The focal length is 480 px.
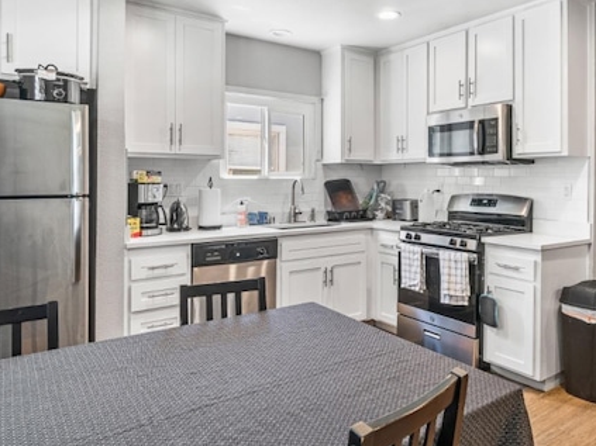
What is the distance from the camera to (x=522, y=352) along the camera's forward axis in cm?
289

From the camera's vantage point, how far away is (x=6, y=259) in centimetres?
255

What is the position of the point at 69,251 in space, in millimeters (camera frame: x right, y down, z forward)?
(-1177, 140, 2688)

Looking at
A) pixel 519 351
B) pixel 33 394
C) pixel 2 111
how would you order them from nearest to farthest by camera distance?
pixel 33 394 → pixel 2 111 → pixel 519 351

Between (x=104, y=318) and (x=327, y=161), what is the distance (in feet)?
7.58

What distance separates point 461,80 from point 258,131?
178 centimetres

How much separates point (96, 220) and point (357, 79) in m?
2.54

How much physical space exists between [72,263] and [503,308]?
8.29 ft

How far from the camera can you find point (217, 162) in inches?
159

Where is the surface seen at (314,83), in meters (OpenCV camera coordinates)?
(0.17, -1.32, 4.48)

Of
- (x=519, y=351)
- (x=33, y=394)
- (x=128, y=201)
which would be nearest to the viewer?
(x=33, y=394)

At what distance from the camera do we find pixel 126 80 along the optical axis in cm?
328

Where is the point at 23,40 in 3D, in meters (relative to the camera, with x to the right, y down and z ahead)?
(-1.47, -1.00, 2.75)

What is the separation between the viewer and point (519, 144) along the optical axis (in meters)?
3.18

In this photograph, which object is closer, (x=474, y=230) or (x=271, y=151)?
(x=474, y=230)

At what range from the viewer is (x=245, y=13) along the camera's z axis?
136 inches

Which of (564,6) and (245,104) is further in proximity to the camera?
(245,104)

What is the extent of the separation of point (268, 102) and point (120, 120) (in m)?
1.58

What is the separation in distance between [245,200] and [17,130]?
194cm

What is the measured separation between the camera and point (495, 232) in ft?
10.5

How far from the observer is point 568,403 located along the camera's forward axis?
274 centimetres

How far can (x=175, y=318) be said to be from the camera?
3.25 m
